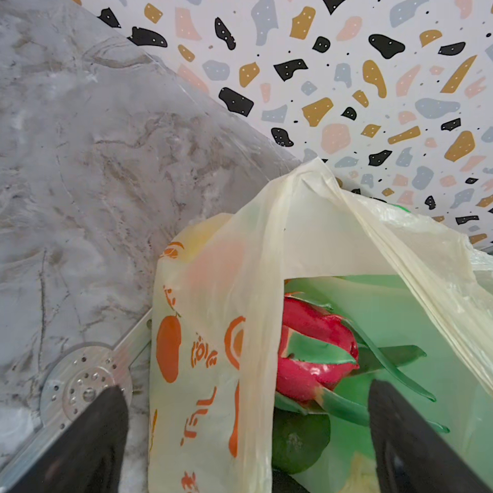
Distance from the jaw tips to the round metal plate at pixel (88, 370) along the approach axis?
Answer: Still 133 mm.
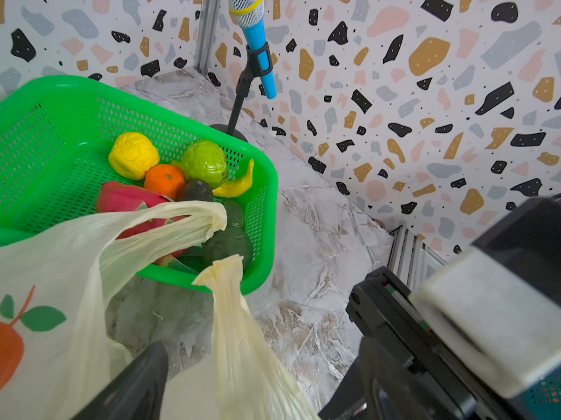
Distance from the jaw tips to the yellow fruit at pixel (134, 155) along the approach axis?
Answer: Still 315 mm.
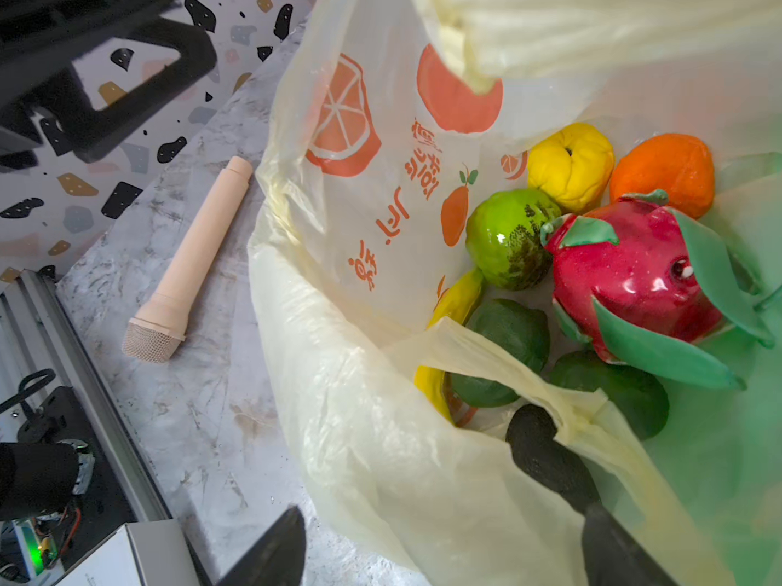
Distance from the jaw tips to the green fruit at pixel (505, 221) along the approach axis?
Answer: Still 202 mm.
